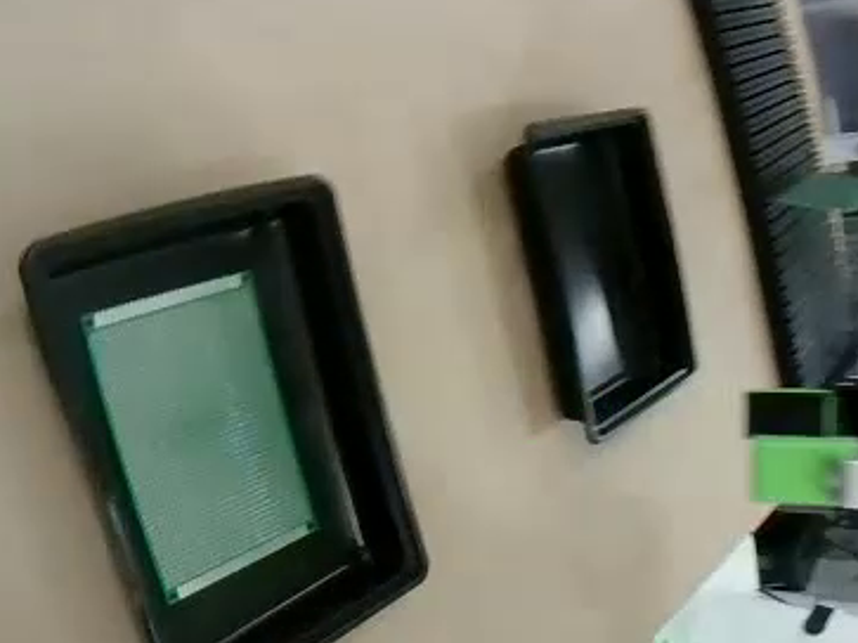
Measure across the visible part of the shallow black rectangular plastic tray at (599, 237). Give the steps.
Real size ≈ 18.9 cm
Opposite edges: (571, 119), (635, 414)
Size in the image = √((635 - 571)² + (414 - 119)²) = 302 px
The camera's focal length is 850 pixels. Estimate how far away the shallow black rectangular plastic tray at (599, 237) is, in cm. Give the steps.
Distance = focal length · real size / size in the image = 850 · 18.9 / 302 = 53.2 cm
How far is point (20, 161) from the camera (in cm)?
26.4
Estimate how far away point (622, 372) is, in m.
0.568
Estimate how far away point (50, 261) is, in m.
0.251
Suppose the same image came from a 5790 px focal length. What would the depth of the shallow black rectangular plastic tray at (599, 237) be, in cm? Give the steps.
Distance = focal length · real size / size in the image = 5790 · 18.9 / 302 = 362.4 cm
